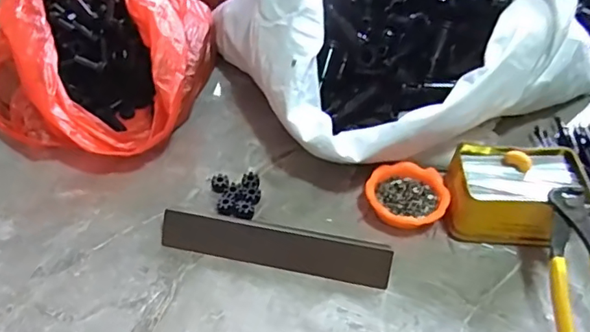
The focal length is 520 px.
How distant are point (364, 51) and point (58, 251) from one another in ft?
1.313

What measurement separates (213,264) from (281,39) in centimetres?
23.9

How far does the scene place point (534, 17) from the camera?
553 mm

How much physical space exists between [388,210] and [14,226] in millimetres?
381

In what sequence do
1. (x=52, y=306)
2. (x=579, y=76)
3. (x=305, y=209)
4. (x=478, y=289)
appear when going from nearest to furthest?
(x=52, y=306)
(x=478, y=289)
(x=305, y=209)
(x=579, y=76)

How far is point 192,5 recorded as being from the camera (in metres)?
0.699

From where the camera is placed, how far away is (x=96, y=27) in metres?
0.644

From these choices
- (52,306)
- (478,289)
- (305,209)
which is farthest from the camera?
(305,209)

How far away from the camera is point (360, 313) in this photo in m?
0.463

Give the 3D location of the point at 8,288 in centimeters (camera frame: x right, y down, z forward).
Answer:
(-27.1, 11.5, 45.0)

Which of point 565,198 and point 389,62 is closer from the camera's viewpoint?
point 565,198

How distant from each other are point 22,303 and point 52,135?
0.201 metres

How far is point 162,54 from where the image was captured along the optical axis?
1.900 feet

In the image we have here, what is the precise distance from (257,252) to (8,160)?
322mm

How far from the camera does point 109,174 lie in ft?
1.836

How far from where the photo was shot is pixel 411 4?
2.067 ft

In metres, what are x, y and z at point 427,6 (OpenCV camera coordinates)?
(0.140, -0.172, 0.623)

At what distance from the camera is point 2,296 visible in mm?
443

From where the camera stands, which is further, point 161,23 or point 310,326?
point 161,23

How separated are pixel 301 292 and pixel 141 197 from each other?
0.199 metres

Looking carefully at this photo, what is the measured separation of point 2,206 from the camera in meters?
0.523

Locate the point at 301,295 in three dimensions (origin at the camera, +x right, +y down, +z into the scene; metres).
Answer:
(0.005, 0.119, 0.472)

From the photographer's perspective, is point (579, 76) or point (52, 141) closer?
point (52, 141)
